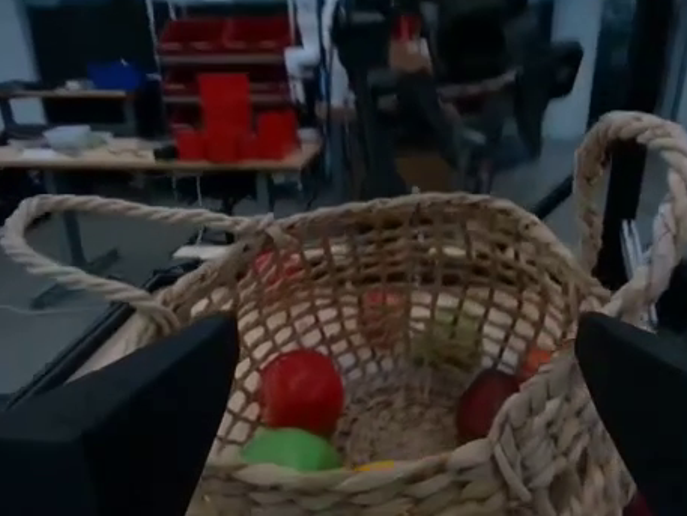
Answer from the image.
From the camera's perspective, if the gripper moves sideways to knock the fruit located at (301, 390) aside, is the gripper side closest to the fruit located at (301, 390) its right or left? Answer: Left.
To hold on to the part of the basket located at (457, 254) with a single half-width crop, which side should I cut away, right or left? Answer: Left.
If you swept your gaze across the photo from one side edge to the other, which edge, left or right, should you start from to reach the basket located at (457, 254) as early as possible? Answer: Right.
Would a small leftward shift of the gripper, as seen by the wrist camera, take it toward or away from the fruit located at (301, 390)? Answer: Toward.
